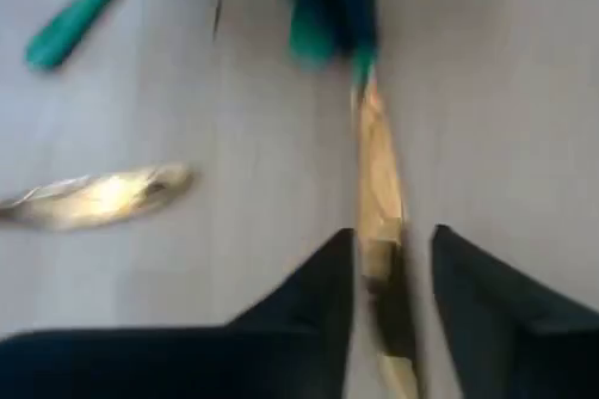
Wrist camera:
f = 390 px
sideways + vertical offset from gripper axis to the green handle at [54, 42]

Left by 17 centimeters, up by 5 centimeters.

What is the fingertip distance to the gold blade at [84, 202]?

Approx. 16 centimeters.

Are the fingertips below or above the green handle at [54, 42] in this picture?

Below.

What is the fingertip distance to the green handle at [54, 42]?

Approx. 21 centimeters.

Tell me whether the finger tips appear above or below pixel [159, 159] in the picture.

Below.

